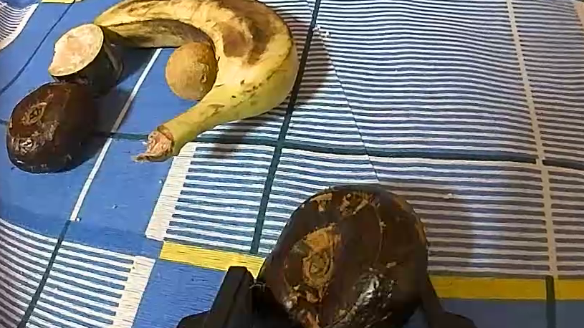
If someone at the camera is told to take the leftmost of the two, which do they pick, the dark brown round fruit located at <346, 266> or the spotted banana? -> the spotted banana
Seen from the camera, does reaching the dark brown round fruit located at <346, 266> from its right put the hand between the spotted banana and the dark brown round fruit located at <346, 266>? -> no
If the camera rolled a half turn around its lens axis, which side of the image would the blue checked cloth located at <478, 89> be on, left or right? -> left
